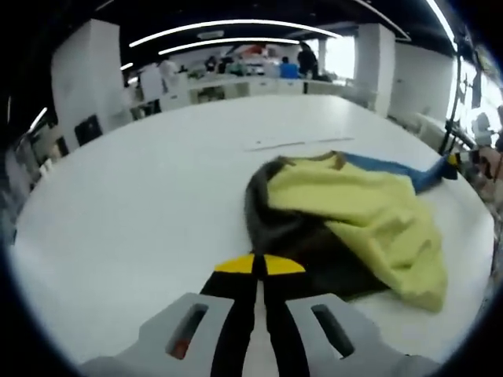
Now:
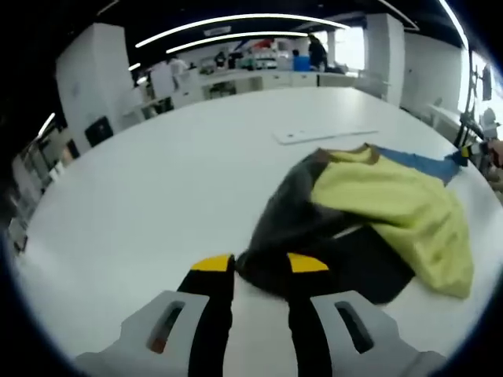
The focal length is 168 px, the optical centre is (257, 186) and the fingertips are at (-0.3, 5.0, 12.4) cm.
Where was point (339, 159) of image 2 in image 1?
[300, 166]
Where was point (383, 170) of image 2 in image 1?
[346, 176]
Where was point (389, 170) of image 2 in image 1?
[353, 176]
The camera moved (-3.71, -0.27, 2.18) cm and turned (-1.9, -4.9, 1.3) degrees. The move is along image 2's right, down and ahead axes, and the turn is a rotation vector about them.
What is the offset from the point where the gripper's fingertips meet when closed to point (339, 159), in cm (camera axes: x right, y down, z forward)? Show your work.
Match in image 1: (300, 166)
Lens distortion: too large to triangulate
Estimated depth: about 25.3 cm
Right of the camera: about 13.6 cm
Down from the camera: about -4.4 cm
From the fingertips = (right, down, depth) - fingertips = (13.6, -4.4, 25.3) - (-0.3, 5.0, 12.4) = (13.9, -9.4, 12.9) cm
Between the fingers? no
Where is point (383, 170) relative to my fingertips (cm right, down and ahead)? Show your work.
Match in image 1: (346, 176)
Lens distortion: too large to triangulate
Estimated depth: about 21.6 cm
Right of the camera: about 20.4 cm
Down from the camera: about -2.5 cm
From the fingertips = (right, down, depth) - fingertips = (20.4, -2.5, 21.6) - (-0.3, 5.0, 12.4) = (20.7, -7.5, 9.2) cm
Between the fingers? no
